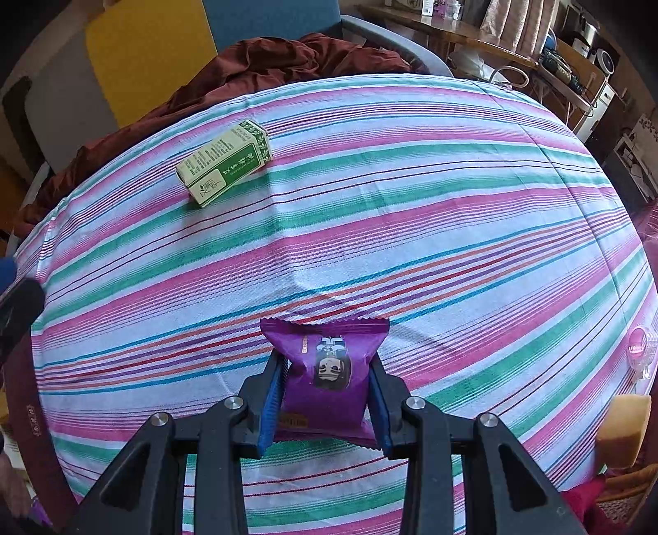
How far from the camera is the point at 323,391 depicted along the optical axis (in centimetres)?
9.3

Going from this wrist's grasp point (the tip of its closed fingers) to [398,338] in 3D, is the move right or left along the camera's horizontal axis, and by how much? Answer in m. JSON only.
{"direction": "right", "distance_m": 0.041}

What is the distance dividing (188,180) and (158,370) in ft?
0.43

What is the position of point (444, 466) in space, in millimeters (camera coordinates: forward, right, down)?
(48, 31, 46)

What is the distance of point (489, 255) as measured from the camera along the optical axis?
148 millimetres

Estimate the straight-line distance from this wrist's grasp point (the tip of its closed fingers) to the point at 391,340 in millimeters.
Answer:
37

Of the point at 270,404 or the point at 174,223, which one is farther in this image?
the point at 174,223

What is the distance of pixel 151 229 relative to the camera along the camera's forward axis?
0.558ft

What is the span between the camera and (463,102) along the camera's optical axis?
21.4cm

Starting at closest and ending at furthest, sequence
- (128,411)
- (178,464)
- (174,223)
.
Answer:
(178,464)
(128,411)
(174,223)

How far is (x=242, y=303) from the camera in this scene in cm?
14.7

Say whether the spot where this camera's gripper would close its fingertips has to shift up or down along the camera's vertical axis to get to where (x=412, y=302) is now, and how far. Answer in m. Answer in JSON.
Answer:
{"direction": "up", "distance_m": 0.028}

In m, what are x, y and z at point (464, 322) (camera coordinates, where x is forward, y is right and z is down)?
(0.135, 0.085, 0.021)

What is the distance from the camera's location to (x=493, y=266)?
0.14 metres

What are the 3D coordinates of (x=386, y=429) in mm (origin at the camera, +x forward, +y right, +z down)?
(70, 20, 45)

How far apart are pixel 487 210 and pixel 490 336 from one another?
0.10 m

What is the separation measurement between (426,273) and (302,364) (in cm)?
9.5

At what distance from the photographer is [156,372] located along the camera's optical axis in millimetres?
133

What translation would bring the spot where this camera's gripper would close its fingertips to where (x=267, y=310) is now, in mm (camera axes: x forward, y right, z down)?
(15, -34, -23)

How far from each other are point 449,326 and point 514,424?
0.270 ft

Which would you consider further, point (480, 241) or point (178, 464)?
point (480, 241)

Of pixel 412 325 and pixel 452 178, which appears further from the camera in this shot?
pixel 452 178

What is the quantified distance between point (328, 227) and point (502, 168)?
7.26 inches

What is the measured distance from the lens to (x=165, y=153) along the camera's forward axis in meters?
0.20

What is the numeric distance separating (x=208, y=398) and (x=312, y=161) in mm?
182

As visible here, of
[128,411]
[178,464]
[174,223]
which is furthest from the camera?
[174,223]

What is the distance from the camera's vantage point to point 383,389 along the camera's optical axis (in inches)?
3.39
